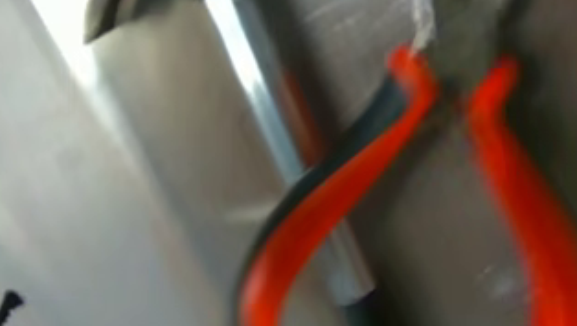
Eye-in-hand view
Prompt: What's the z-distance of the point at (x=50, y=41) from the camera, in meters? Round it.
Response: About 0.16 m

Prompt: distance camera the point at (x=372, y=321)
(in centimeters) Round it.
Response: About 16 cm

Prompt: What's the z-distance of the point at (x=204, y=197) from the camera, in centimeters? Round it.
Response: About 16 cm

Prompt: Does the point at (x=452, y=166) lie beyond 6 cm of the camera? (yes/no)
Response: Yes

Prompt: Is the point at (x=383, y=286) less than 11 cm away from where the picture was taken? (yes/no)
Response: No

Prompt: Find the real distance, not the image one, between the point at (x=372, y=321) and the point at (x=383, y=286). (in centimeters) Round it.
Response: About 1 cm

